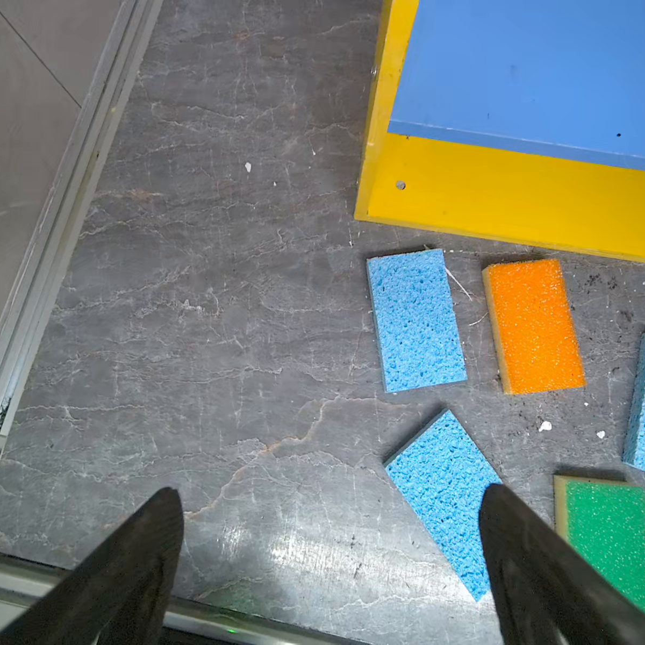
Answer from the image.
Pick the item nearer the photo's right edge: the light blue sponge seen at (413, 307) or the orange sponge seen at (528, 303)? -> the orange sponge
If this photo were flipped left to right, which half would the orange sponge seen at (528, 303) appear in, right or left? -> left
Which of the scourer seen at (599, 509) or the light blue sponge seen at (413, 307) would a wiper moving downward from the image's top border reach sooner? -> the light blue sponge
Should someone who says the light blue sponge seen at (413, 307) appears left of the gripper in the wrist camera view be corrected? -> yes
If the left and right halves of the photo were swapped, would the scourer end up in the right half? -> no
